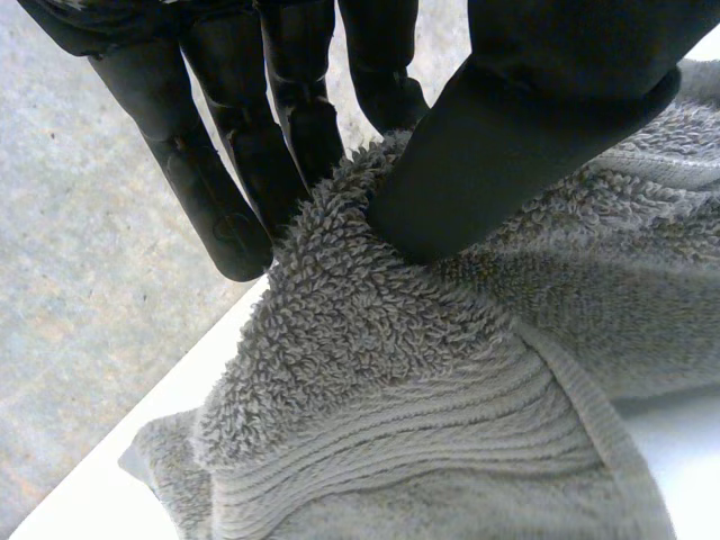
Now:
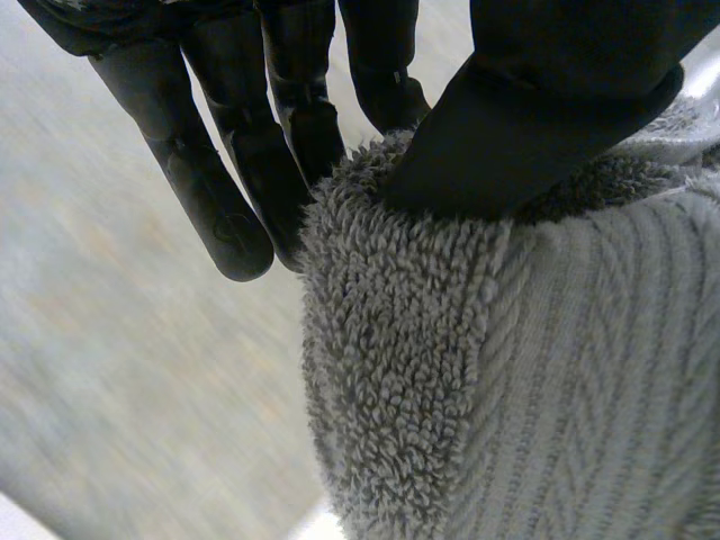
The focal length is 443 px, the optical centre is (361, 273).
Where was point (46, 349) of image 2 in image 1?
out of view
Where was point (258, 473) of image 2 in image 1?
[50, 398]
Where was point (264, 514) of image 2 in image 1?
[59, 437]
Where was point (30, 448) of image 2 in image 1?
out of view
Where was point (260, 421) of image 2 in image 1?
[51, 347]
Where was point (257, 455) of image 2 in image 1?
[48, 380]
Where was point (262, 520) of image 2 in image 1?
[56, 443]
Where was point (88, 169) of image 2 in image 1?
out of view
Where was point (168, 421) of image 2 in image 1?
out of view
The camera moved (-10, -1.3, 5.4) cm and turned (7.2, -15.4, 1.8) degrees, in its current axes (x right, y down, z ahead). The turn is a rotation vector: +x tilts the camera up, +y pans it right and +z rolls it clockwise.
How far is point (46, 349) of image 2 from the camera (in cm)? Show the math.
In image 1: out of view, so can't triangulate
Depth by eye ~ 52.1 cm
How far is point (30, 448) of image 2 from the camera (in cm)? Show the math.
In image 1: out of view, so can't triangulate
Depth by eye ~ 51.5 cm
